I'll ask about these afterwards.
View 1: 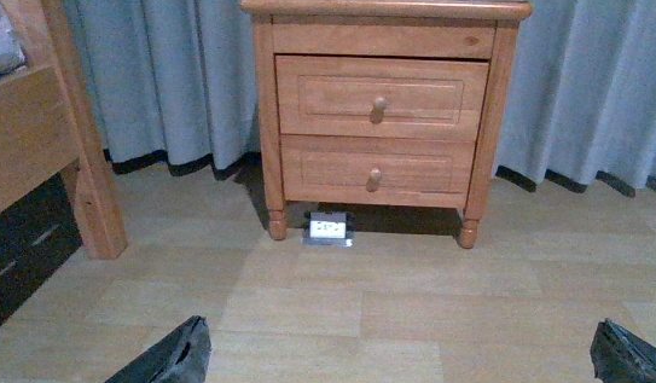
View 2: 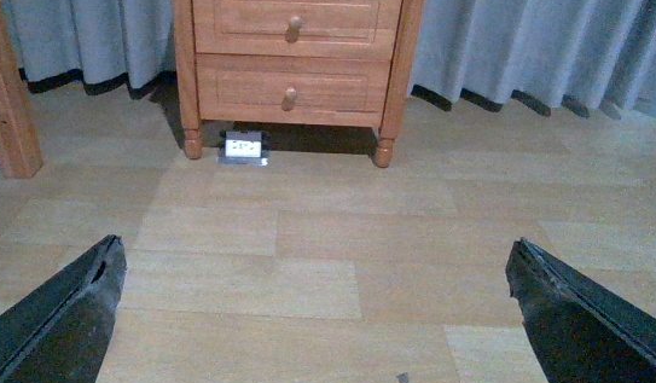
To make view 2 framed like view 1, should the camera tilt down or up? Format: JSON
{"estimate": "up"}
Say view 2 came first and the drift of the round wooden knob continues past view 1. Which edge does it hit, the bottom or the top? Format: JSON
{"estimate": "the bottom"}
